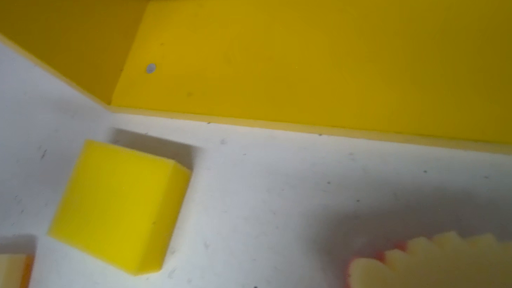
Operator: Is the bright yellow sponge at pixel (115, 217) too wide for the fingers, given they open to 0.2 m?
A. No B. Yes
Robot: A
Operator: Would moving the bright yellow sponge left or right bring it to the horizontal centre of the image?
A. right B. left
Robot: A
